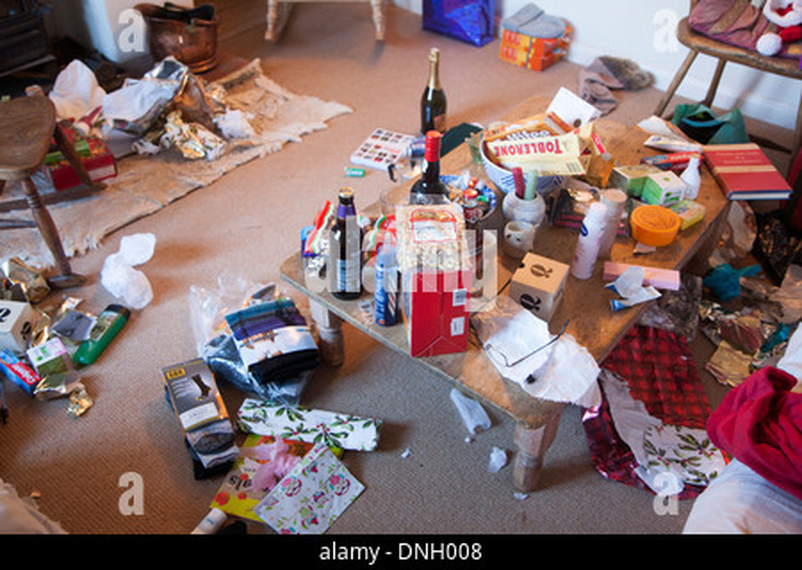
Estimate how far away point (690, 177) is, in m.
1.745
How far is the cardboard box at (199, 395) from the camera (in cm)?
158.7
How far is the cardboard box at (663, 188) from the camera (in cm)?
169.5
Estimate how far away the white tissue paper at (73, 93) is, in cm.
269.3
